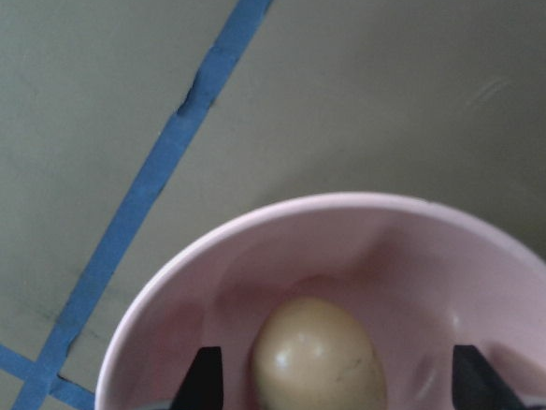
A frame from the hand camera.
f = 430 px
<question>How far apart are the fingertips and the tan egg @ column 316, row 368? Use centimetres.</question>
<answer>Measured at the fingertips, my distance to the tan egg @ column 316, row 368 is 3.2 cm.</answer>
